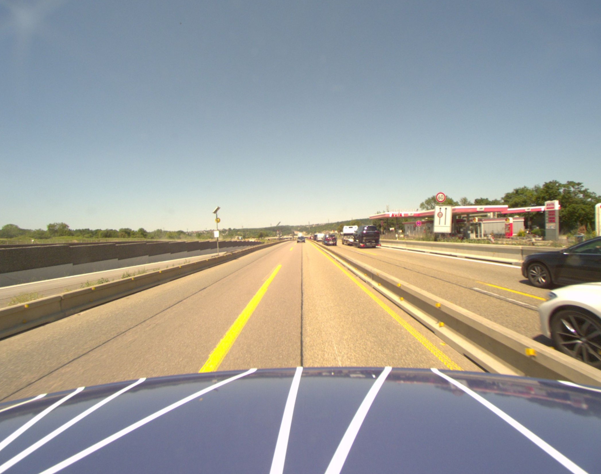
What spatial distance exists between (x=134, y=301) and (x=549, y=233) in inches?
1748

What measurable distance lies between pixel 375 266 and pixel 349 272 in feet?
9.12

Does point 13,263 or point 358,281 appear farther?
point 13,263

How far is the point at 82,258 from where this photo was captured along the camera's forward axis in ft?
144

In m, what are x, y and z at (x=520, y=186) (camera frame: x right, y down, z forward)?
(60.17, -13.82, 71.48)

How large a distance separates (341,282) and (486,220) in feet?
155

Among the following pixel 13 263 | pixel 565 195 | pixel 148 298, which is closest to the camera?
pixel 148 298

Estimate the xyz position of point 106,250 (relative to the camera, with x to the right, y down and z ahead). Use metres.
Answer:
(-36.27, 2.53, 48.97)

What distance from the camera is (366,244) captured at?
88.1ft

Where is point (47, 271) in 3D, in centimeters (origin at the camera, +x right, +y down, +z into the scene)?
(-3622, 491, 3758)

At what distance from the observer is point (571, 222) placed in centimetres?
5490

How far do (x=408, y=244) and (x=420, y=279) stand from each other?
14.3 metres

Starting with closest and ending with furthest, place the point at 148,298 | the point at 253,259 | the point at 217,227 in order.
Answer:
the point at 148,298
the point at 217,227
the point at 253,259

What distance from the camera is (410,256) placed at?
56.6 ft

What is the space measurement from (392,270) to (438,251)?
7.99m

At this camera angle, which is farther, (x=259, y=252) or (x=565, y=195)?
(x=565, y=195)

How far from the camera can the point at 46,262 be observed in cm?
3783

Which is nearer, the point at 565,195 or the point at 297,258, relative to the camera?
the point at 297,258

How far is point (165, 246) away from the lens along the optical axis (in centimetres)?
6926

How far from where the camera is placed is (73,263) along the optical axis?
41977mm

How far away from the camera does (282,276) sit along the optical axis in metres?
10.3

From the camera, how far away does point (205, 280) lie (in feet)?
34.7

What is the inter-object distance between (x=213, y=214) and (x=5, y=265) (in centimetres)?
3513
